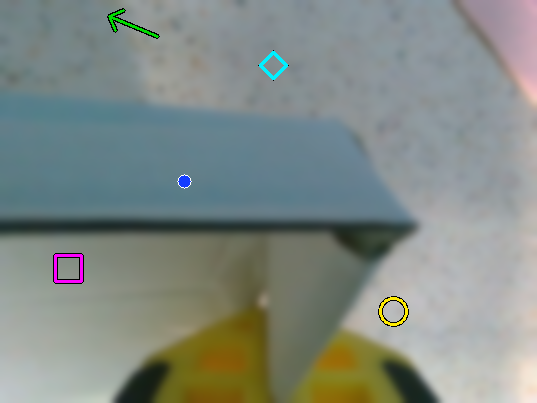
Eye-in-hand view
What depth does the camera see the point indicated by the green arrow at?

4.6 in.

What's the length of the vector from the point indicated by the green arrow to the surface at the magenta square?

3.6 in.

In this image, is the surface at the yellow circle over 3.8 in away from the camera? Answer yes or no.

Yes.

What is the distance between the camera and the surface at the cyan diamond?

5.4 in.

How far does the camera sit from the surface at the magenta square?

4.3 in.

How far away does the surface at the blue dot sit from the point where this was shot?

1.8 in.

